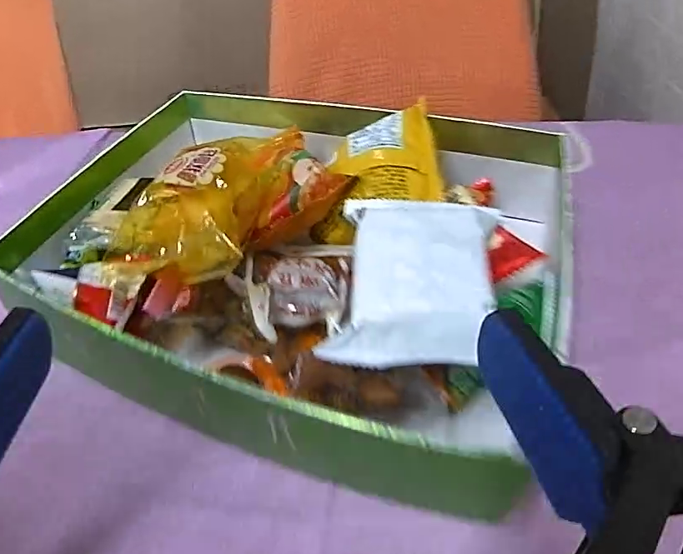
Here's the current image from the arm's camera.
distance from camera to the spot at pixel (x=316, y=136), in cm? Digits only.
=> 34.2
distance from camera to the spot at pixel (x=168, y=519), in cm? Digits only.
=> 20.2
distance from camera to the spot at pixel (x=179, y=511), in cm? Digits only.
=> 20.6
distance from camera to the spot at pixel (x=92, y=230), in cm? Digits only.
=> 26.5
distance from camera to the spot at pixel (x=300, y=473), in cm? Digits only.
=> 22.1
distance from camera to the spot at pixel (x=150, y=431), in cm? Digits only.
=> 23.5
